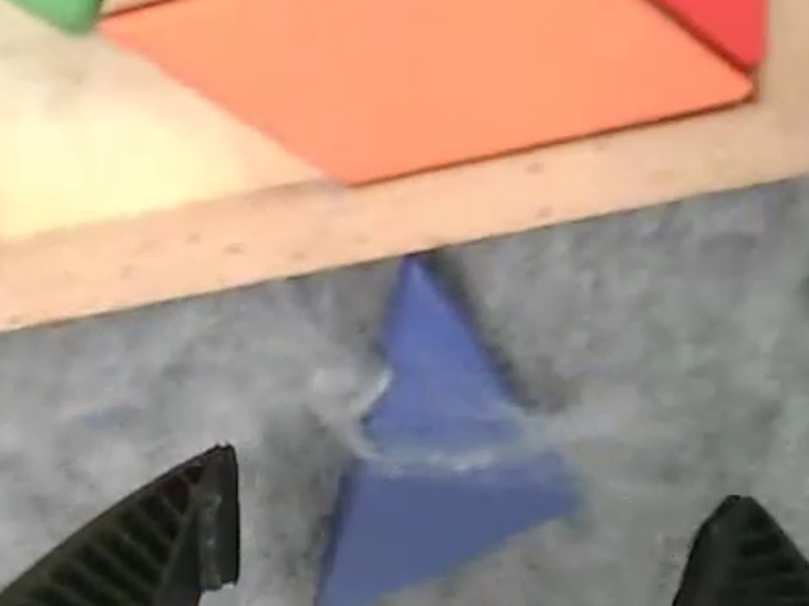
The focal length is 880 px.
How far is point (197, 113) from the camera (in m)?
0.113
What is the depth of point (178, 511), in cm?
11.3
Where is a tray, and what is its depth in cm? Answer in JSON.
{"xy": [344, 227], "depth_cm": 11.2}
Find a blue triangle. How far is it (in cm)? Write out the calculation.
Location: (431, 458)
Edge pixels: (360, 435), (574, 494)
Span in the image = sqrt((574 - 360)^2 + (494 - 435)^2) = 222 px
Physical span: about 3.5 cm
Depth = focal length * physical span / span in the image = 880 * 3.5 / 222 = 13.9 cm
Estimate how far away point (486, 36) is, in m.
0.100
